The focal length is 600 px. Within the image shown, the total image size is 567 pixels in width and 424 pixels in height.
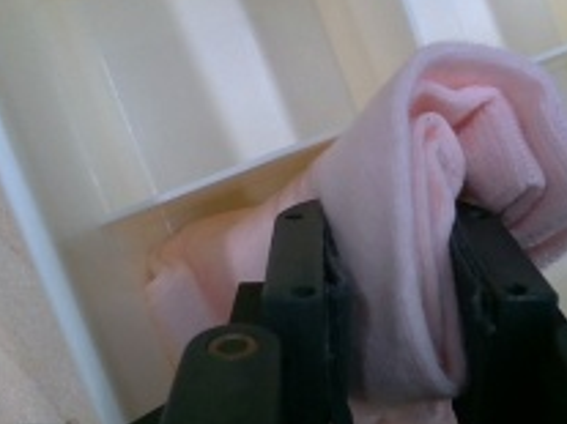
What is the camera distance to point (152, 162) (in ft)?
0.483

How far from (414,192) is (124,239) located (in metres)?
0.087

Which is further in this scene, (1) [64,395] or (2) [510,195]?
(1) [64,395]

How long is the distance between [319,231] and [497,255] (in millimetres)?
25

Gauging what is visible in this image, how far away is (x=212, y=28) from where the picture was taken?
150mm

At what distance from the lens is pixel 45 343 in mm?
144

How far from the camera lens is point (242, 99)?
151mm

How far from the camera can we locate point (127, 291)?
14.6 centimetres

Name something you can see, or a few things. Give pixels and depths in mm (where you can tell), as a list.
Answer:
- white divided tray (50, 116)
- rolled pink cloth (436, 209): 82 mm

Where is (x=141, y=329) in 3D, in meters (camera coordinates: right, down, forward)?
(-0.034, 0.028, 0.146)

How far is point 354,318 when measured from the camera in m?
0.085

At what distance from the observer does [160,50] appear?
5.84 inches

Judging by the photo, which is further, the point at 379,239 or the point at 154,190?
the point at 154,190

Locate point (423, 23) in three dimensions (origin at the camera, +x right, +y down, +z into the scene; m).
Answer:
(0.038, -0.051, 0.158)

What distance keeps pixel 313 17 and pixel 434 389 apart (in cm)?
10.6

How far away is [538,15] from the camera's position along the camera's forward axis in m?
0.163
